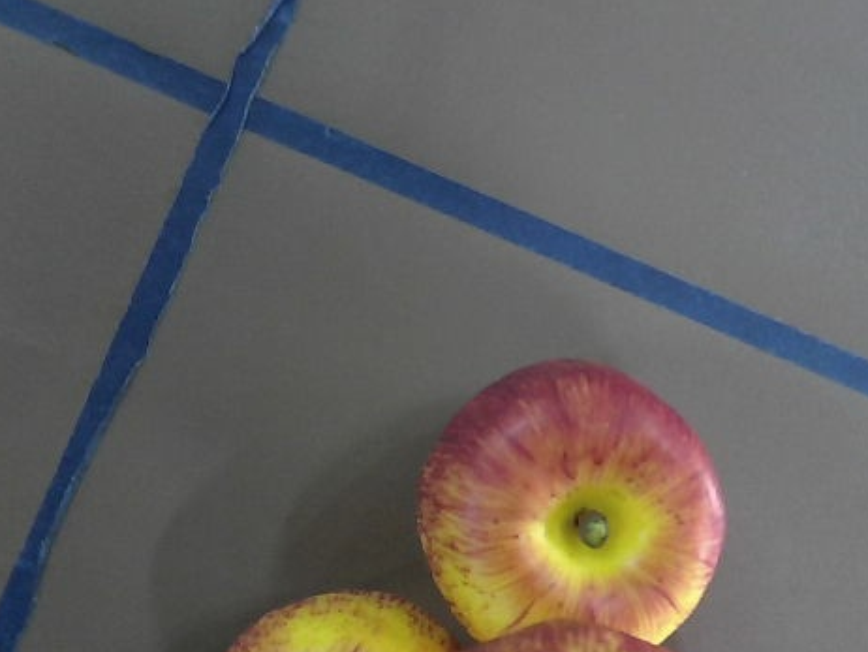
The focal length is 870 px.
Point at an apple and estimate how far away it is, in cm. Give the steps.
Position in the image: (570, 493)
Opposite edges: (420, 498), (722, 501)
Size in the image = sqrt((722 - 420)^2 + (501 - 498)^2) = 302 px
Real size: about 7.3 cm
Depth = focal length * real size / size in the image = 870 * 7.3 / 302 = 21.0 cm
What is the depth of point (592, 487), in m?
0.204
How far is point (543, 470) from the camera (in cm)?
20.2
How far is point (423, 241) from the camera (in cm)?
24.6
